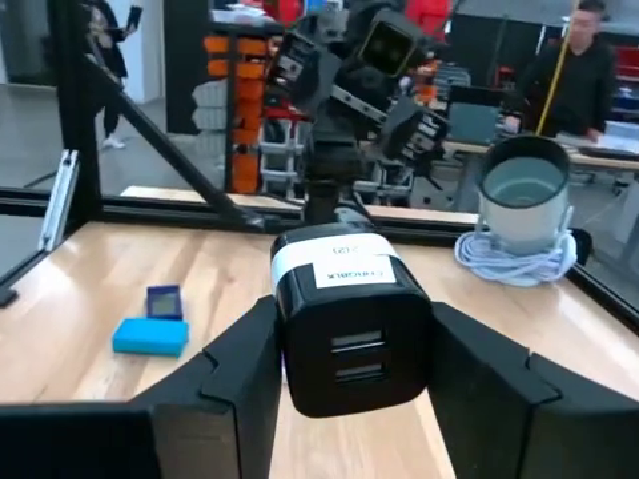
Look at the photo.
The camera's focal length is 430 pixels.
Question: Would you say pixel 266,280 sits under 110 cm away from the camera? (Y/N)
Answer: Y.

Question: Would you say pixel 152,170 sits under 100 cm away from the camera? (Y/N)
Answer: N.

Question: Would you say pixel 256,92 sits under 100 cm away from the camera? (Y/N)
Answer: N.

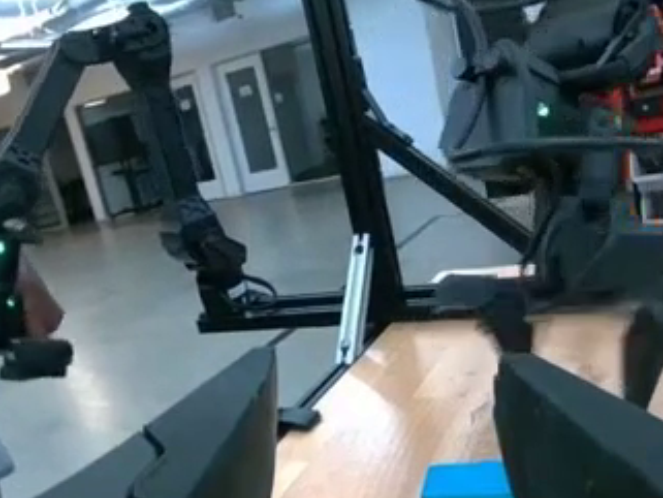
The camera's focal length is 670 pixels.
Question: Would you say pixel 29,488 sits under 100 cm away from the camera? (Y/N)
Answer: N.

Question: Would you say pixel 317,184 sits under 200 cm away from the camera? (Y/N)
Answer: N.

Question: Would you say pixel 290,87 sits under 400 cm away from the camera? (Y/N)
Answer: N.

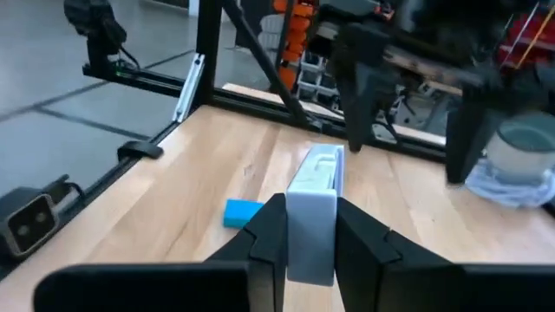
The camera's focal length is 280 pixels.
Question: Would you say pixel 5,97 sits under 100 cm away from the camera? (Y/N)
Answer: N.

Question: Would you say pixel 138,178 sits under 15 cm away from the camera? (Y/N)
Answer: N.

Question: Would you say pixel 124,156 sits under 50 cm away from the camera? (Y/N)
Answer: Y.

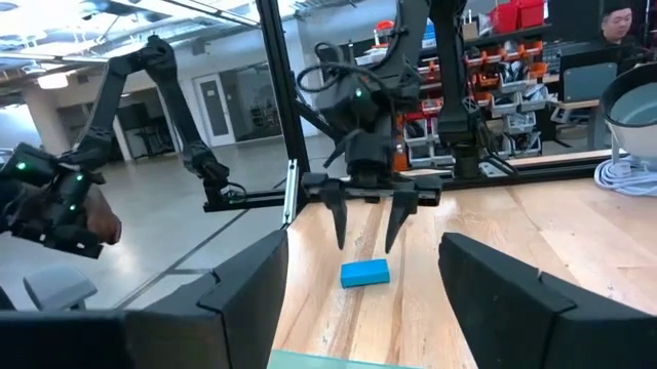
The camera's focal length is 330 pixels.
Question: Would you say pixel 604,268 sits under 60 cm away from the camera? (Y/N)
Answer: Y.

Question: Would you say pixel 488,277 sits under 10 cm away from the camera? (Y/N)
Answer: Y.

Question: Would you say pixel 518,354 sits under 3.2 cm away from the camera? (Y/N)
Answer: N.

